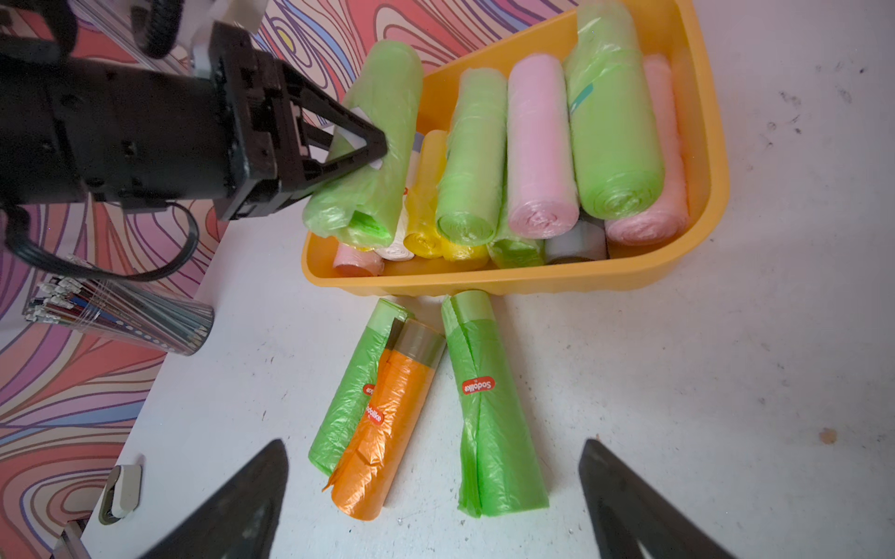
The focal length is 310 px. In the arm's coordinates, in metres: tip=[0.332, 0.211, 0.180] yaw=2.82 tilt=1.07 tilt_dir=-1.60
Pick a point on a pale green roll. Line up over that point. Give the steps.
Pale green roll: pixel (616, 152)
Where the gripper would land: (533, 470)
Offset right in the image: about 0.089 m
Offset up in the image: about 0.155 m
Image right, in the arm's axes = (cos(yaw), sin(yaw)) = (cos(2.82), sin(2.82)) = (-0.949, 0.316)
Image up, in the arm's axes = (-sin(yaw), cos(yaw)) = (-0.316, -0.949)
Move = offset right * image right + offset up * image up = 0.089 * (-0.949, 0.316) + 0.155 * (-0.316, -0.949) = (-0.133, -0.119) m
New position = tip + move = (0.332, 0.211) + (-0.133, -0.119) = (0.199, 0.092) m
Length of the move = sqrt((-0.133)^2 + (-0.119)^2) = 0.178 m
Lined up before the move (within 0.02 m)? 0.178 >= 0.02, so no
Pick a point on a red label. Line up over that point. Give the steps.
Red label: pixel (483, 383)
Where the gripper would land: (533, 470)
Offset right in the image: about -0.026 m
Offset up in the image: about 0.052 m
Image right, in the arm's axes = (cos(yaw), sin(yaw)) = (cos(2.82), sin(2.82)) = (-0.949, 0.316)
Image up, in the arm's axes = (-sin(yaw), cos(yaw)) = (-0.316, -0.949)
Move = offset right * image right + offset up * image up = -0.026 * (-0.949, 0.316) + 0.052 * (-0.316, -0.949) = (0.008, -0.058) m
New position = tip + move = (0.332, 0.211) + (0.008, -0.058) = (0.340, 0.153) m
Length of the move = sqrt(0.008^2 + (-0.058)^2) = 0.059 m
Lined up before the move (within 0.02 m)? 0.059 >= 0.02, so no
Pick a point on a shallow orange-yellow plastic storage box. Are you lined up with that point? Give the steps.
Shallow orange-yellow plastic storage box: pixel (666, 20)
Where the gripper would land: (533, 470)
Offset right in the image: about 0.158 m
Offset up in the image: about 0.287 m
Image right, in the arm's axes = (cos(yaw), sin(yaw)) = (cos(2.82), sin(2.82)) = (-0.949, 0.316)
Image up, in the arm's axes = (-sin(yaw), cos(yaw)) = (-0.316, -0.949)
Move = offset right * image right + offset up * image up = 0.158 * (-0.949, 0.316) + 0.287 * (-0.316, -0.949) = (-0.241, -0.222) m
New position = tip + move = (0.332, 0.211) + (-0.241, -0.222) = (0.091, -0.011) m
Length of the move = sqrt((-0.241)^2 + (-0.222)^2) = 0.328 m
Lined up (within 0.02 m)? 0.328 >= 0.02, so no
